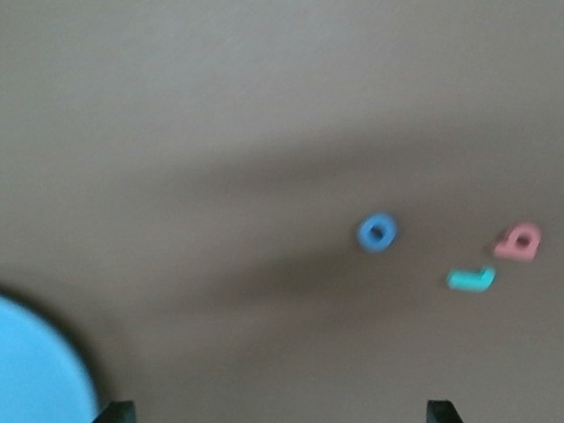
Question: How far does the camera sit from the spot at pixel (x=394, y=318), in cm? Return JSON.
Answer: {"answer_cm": 36.7}

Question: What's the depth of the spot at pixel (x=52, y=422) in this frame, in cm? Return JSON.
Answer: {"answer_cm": 36.8}

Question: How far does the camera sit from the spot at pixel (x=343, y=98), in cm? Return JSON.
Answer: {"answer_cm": 33.0}

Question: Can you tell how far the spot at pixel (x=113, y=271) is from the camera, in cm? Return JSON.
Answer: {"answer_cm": 35.4}

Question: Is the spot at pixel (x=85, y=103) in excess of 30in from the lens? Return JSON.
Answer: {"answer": false}

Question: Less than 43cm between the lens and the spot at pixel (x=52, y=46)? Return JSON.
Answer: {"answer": true}

